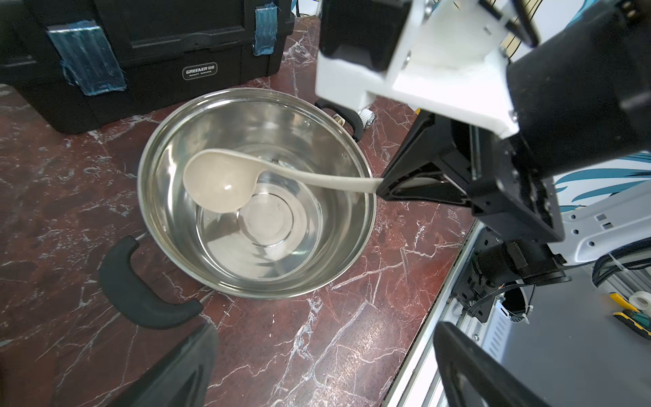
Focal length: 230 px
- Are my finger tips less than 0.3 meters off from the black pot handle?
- Yes.
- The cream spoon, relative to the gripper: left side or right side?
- Left.
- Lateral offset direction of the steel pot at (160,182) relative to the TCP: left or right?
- Left.
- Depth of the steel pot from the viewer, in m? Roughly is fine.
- Around 0.24 meters.
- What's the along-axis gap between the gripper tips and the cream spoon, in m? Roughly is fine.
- Around 0.20 meters.
